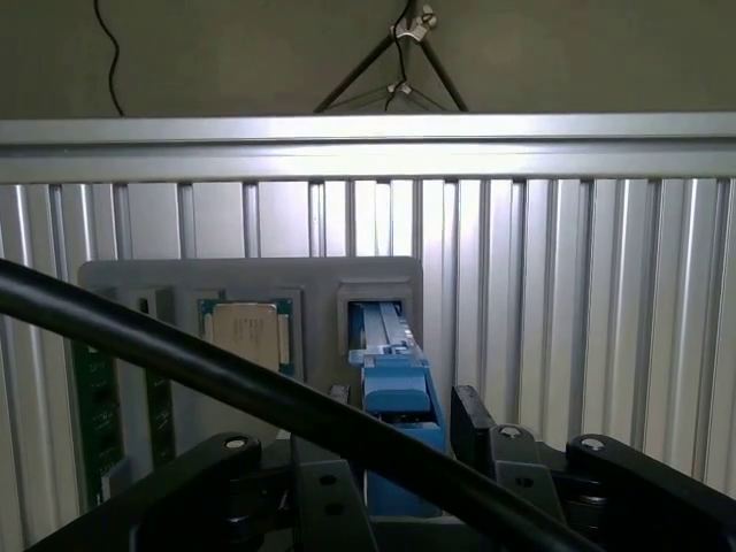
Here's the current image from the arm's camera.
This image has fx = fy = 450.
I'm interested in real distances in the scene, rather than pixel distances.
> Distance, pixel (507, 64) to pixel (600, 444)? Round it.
around 115 centimeters
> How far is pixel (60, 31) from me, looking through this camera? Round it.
around 106 centimeters
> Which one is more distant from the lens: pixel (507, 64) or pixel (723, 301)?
pixel (507, 64)
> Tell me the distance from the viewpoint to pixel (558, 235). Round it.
around 27 centimeters
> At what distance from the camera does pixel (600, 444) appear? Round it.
around 10 centimeters
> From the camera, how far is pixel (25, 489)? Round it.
around 29 centimeters
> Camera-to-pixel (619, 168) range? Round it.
around 27 centimeters
